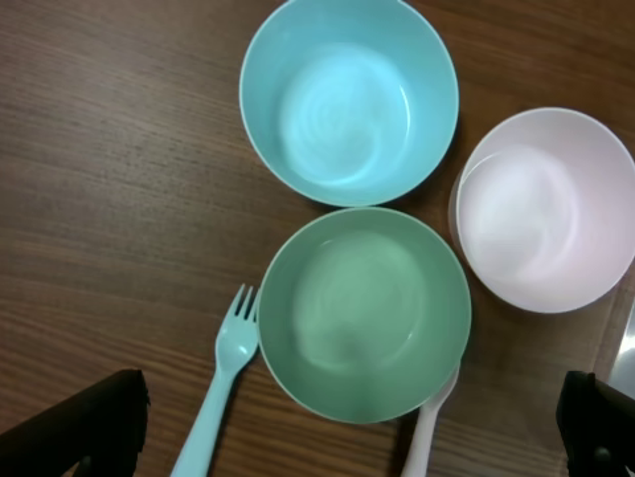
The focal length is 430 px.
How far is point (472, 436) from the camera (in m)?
0.293
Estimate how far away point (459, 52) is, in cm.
28.7
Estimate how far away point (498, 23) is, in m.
0.290
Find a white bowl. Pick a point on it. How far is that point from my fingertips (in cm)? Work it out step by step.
Where the fingertips would meet: at (350, 391), depth ≈ 9.5 cm
White bowl: at (547, 210), depth ≈ 29.5 cm
Forward = object depth − fingertip depth = 29.5 − 9.5 = 20.0 cm
Right of the fingertips ≈ 13.3 cm
Down from the fingertips ≈ -5.4 cm
Straight-line distance = √(forward² + right² + down²) = √(20.0² + 13.3² + (-5.4)²) = 24.6 cm
